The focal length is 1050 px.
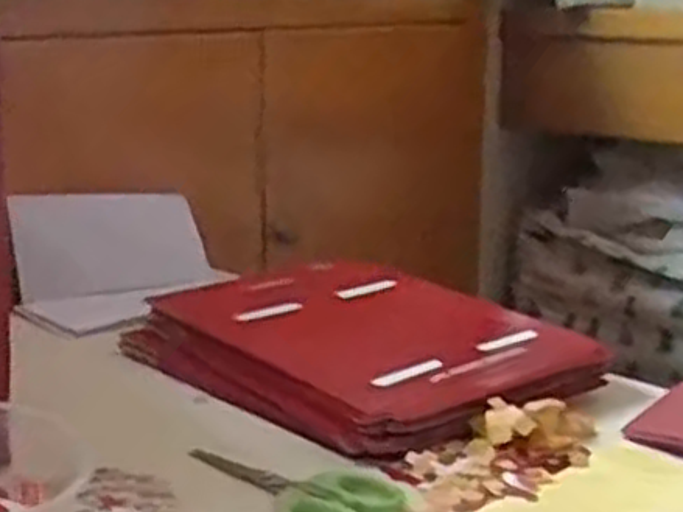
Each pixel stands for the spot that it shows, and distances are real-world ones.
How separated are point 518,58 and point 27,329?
88.8cm

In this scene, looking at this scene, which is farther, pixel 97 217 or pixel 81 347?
pixel 97 217

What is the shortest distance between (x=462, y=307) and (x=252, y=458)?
10.07 inches

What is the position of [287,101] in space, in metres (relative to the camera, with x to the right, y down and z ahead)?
(-0.079, -0.223, 1.524)

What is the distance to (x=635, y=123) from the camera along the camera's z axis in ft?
4.83

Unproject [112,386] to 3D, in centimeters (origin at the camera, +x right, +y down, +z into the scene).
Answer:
(-15.7, 8.9, 71.2)

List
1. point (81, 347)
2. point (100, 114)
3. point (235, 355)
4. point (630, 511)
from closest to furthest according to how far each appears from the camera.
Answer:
1. point (630, 511)
2. point (235, 355)
3. point (81, 347)
4. point (100, 114)

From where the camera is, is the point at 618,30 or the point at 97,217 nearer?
the point at 97,217

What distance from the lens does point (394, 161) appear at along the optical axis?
1567mm

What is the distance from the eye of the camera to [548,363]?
27.99 inches

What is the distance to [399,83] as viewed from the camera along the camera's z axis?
145.9cm

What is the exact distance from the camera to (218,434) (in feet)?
2.10

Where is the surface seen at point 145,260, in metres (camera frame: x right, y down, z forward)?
(-0.170, 0.004, 0.906)

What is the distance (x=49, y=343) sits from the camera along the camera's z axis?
30.95 inches

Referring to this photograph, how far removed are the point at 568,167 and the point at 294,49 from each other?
0.42 meters

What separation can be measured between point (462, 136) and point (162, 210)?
0.66 meters

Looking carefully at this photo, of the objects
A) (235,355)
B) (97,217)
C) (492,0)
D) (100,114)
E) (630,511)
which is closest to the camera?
(630,511)

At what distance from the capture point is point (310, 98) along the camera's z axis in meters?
1.51

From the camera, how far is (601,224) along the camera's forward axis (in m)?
1.50

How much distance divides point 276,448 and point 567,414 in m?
0.18

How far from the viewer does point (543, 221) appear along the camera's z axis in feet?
5.01

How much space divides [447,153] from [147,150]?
2.005 feet

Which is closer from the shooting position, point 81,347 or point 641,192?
point 81,347
